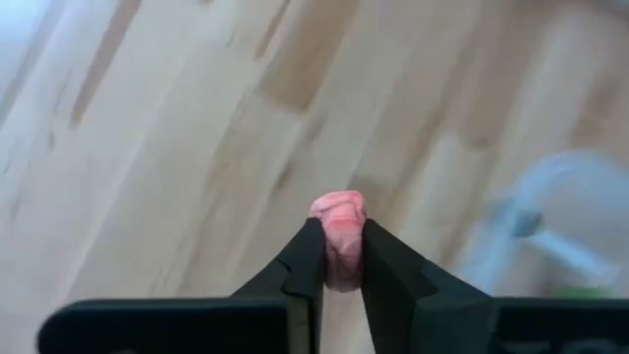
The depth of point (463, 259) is 211 millimeters.
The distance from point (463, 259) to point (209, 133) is 187 millimeters.
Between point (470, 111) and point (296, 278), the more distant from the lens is point (470, 111).
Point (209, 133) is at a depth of 207 millimeters.
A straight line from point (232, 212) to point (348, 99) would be 107 millimeters long.
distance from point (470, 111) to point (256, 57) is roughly 149 millimeters
